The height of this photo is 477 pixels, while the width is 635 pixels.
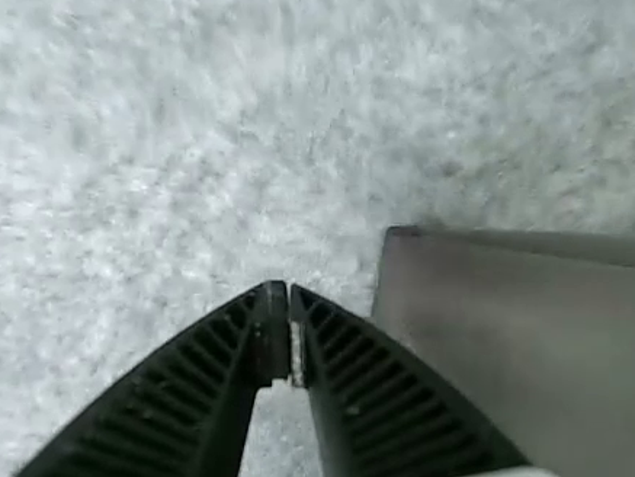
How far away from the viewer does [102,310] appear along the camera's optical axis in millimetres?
165

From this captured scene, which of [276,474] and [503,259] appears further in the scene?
[276,474]

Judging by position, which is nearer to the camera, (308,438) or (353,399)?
(353,399)

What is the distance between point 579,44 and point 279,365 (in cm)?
9.2

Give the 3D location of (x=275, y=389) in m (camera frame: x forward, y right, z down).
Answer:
(0.177, -0.011, 0.039)

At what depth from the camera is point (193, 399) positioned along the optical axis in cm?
9.8

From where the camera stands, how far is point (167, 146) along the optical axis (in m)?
0.147

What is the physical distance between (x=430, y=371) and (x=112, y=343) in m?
0.096

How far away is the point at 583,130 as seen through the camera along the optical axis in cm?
14.9

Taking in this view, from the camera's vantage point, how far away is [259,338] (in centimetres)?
12.1

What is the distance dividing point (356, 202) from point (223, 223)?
0.032 meters

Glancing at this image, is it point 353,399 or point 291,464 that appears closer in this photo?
point 353,399

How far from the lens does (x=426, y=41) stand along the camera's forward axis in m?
0.139

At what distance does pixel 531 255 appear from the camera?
0.158 m

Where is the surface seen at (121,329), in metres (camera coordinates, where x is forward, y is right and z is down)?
(0.168, -0.049, 0.023)

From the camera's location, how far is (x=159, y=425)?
3.62 inches

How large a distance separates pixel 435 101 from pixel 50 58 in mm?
84
